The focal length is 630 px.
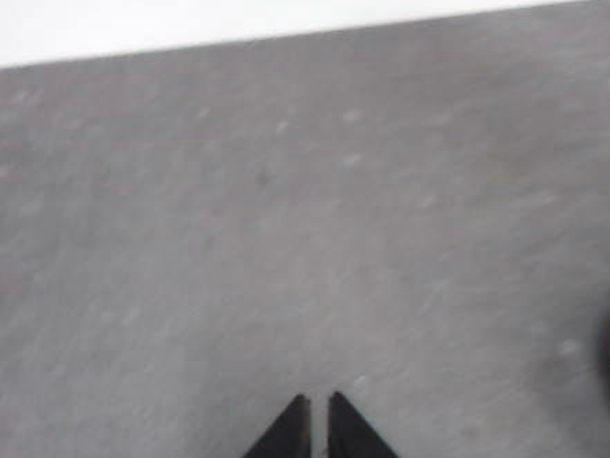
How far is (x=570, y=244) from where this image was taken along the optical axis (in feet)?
1.37

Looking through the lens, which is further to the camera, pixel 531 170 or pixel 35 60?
pixel 35 60

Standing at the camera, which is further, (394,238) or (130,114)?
(130,114)

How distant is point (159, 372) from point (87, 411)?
42 millimetres

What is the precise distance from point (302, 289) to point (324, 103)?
0.827 feet

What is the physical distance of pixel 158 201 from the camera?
1.580ft

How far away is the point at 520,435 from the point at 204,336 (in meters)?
0.18

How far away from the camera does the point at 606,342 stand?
0.35 m

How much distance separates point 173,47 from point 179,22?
0.095 ft

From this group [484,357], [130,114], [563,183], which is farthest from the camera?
[130,114]

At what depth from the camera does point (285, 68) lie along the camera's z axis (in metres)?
0.66

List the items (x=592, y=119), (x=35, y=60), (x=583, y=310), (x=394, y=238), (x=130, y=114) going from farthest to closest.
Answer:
(x=35, y=60)
(x=130, y=114)
(x=592, y=119)
(x=394, y=238)
(x=583, y=310)

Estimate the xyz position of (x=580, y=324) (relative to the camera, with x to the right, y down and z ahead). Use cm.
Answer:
(16.0, 5.6, 36.1)

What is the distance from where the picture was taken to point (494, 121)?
55.1cm

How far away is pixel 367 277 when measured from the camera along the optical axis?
40.3 cm

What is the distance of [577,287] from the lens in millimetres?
386

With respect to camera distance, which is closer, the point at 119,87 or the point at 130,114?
the point at 130,114

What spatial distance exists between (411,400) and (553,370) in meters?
0.08

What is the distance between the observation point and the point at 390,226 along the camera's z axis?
44.4cm

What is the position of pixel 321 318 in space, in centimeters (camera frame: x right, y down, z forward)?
(1.0, 5.4, 37.6)

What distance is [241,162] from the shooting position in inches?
20.48

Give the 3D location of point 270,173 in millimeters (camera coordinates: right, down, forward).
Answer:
(-28, -44, 505)

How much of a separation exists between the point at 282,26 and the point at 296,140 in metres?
0.22
